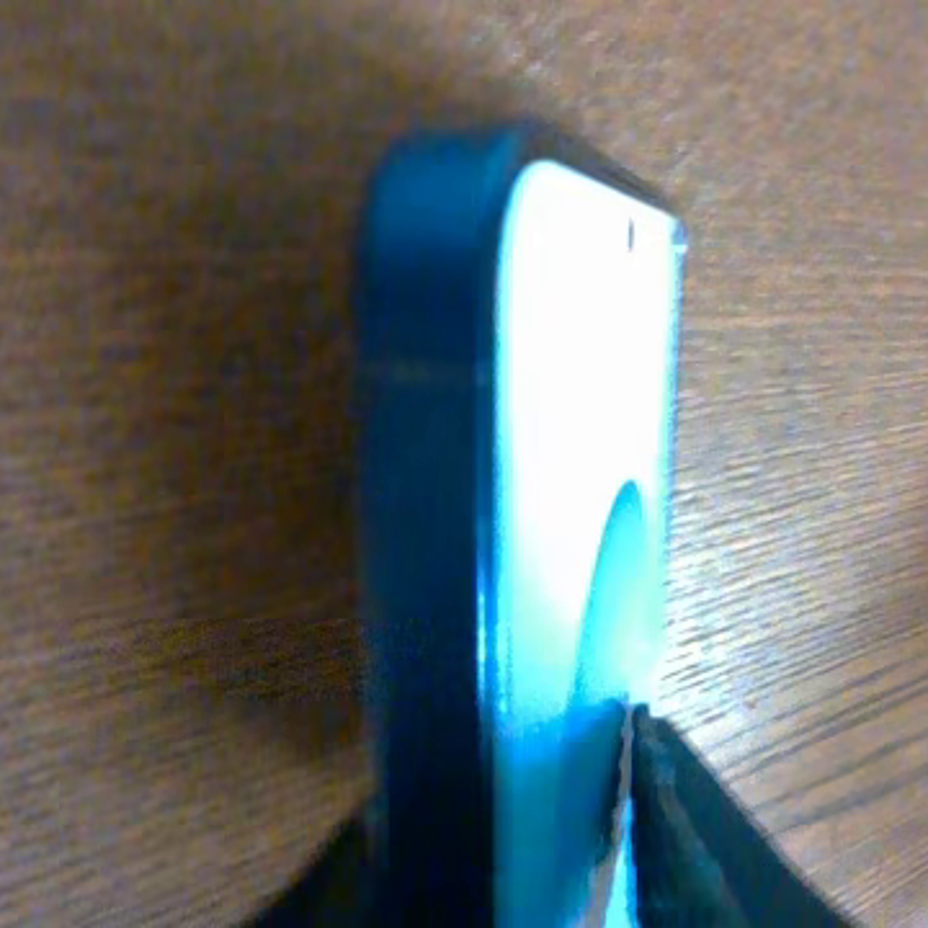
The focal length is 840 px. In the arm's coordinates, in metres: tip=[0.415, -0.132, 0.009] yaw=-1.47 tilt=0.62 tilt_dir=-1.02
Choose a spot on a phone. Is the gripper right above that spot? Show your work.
Phone: pixel (460, 563)
Going straight down, the gripper lands at: (460, 686)
Offset right in the picture ≈ -0.022 m
Offset up in the picture ≈ 0.034 m
Picture right, in the arm's axes = (cos(yaw), sin(yaw)) = (cos(-1.47), sin(-1.47)) = (0.101, -0.995)
Picture up, in the arm's axes = (-sin(yaw), cos(yaw)) = (0.995, 0.101)
Move = offset right × picture right + offset up × picture up = -0.022 × (0.101, -0.995) + 0.034 × (0.995, 0.101) = (0.032, 0.025) m
New position = tip + move = (0.415, -0.132) + (0.032, 0.025) = (0.447, -0.107) m
Length of the move = √(0.032² + 0.025²) = 0.041 m
Lined up (within 0.02 m)? 0.041 ≥ 0.02, so no
